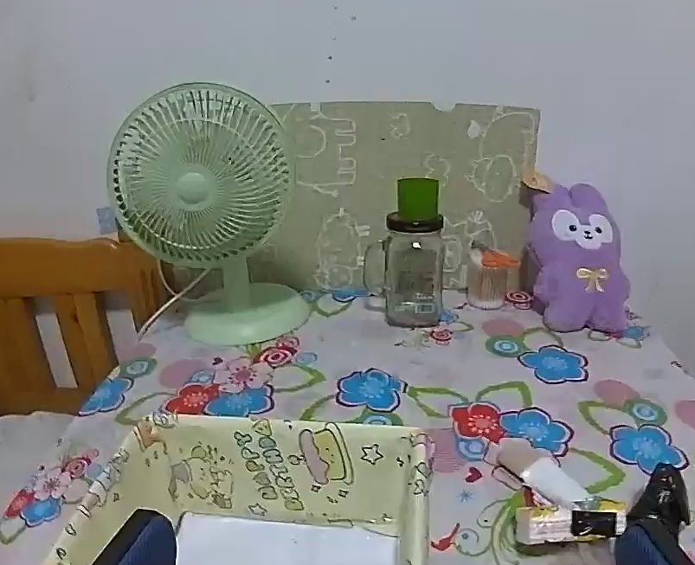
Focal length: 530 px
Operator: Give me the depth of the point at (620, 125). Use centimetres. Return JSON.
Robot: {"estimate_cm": 70.5}
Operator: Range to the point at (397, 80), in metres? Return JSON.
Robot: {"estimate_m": 0.718}
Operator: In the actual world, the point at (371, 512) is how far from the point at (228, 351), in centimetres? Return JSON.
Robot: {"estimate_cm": 35.0}
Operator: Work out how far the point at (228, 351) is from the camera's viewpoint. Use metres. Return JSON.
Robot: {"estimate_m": 0.644}
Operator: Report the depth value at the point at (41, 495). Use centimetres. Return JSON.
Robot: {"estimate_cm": 39.9}
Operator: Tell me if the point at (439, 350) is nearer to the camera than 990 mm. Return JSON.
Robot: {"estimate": true}
